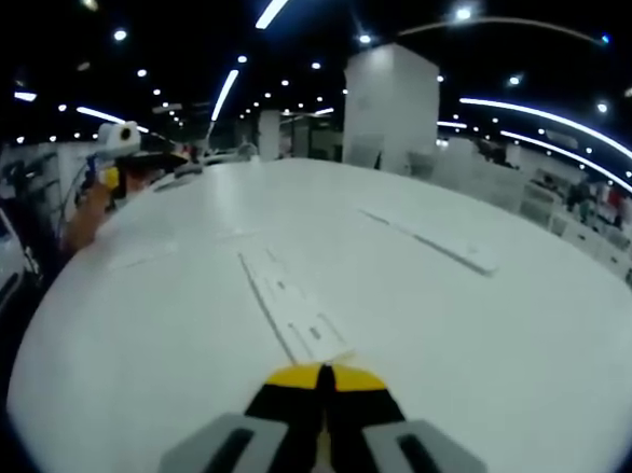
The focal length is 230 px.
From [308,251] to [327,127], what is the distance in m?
5.141

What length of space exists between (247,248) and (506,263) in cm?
34.1

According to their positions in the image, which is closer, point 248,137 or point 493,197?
point 493,197

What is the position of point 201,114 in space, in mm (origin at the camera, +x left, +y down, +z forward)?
(3032, -3299, 4816)

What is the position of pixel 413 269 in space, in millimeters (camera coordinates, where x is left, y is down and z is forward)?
(-101, 33, 216)

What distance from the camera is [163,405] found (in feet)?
0.260

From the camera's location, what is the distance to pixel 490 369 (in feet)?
0.320

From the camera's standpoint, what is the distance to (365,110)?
281.0 centimetres

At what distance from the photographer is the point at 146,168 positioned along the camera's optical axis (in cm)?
30.3

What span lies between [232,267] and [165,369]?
0.127m

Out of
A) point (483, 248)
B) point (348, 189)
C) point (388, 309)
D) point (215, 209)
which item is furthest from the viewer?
point (348, 189)

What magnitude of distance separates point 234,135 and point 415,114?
4.639 meters

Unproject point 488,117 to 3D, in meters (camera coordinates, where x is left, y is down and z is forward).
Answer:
(-3.615, -2.680, 3.307)

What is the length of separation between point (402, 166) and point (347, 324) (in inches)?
113.73

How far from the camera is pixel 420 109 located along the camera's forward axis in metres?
2.537

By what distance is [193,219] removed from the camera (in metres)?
0.371

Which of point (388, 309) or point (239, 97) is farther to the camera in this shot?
point (239, 97)

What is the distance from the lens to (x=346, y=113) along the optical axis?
3.179m

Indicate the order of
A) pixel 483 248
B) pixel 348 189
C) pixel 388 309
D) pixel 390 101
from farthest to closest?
pixel 390 101, pixel 348 189, pixel 483 248, pixel 388 309

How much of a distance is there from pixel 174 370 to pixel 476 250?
35.6cm

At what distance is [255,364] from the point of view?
11.7 centimetres

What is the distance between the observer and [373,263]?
0.228 m

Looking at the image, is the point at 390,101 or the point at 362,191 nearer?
the point at 362,191
